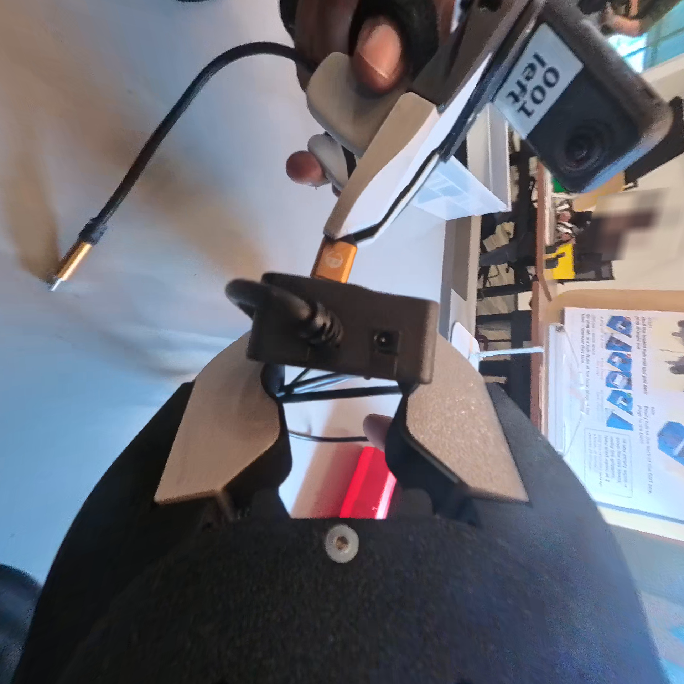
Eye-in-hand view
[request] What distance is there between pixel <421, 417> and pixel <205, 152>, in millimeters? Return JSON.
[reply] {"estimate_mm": 227}
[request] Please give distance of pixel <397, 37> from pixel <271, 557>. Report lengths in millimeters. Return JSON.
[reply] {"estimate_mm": 158}
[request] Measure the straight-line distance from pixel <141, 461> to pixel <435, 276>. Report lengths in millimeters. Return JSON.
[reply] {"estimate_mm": 491}
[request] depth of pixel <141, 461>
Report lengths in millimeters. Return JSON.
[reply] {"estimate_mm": 67}
